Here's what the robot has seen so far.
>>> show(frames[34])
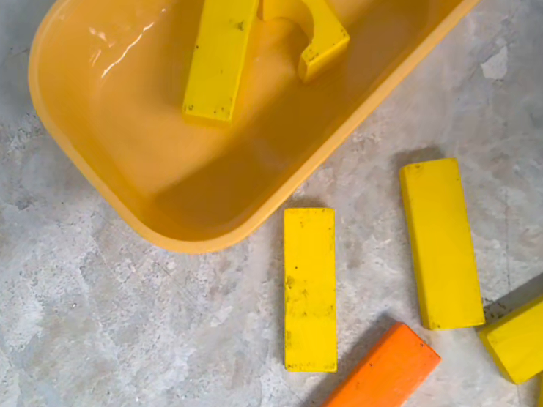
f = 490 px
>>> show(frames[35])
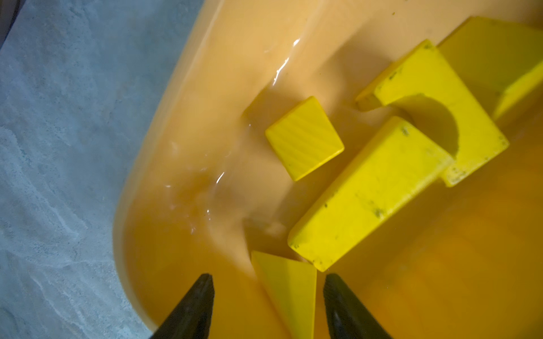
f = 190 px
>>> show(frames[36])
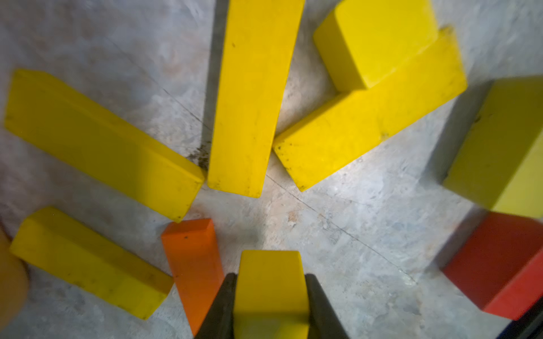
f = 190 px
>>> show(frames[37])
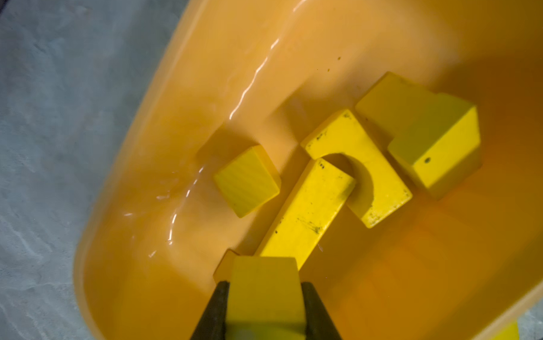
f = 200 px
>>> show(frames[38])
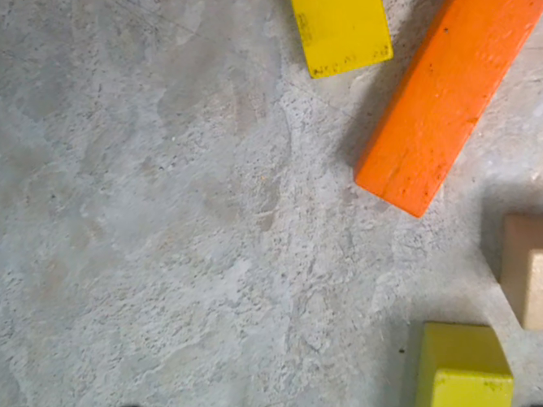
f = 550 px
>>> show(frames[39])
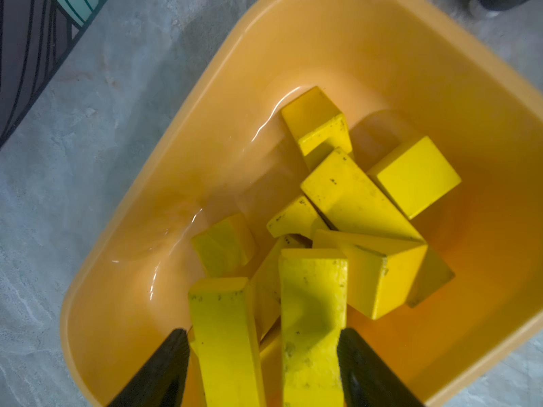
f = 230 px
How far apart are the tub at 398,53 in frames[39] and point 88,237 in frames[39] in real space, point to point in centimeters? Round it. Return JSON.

{"estimate_cm": 26}

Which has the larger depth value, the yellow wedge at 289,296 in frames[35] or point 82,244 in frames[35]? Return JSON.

{"estimate": "point 82,244 in frames[35]"}

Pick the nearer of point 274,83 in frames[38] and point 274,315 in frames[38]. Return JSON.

{"estimate": "point 274,83 in frames[38]"}

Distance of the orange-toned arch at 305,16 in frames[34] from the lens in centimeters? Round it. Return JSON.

{"estimate_cm": 31}

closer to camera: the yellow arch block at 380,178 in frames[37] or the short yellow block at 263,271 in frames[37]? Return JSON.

{"estimate": "short yellow block"}

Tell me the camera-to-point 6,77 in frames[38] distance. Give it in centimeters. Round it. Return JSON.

{"estimate_cm": 21}

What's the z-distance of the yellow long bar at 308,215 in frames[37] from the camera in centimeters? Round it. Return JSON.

{"estimate_cm": 13}

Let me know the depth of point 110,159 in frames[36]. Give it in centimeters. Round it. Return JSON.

{"estimate_cm": 10}

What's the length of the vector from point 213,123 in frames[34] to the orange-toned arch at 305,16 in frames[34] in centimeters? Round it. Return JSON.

{"estimate_cm": 9}

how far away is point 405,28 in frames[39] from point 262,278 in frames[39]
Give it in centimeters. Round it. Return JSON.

{"estimate_cm": 14}

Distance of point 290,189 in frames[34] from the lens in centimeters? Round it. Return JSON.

{"estimate_cm": 25}

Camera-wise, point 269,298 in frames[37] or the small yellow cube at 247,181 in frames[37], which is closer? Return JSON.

{"estimate": "point 269,298 in frames[37]"}

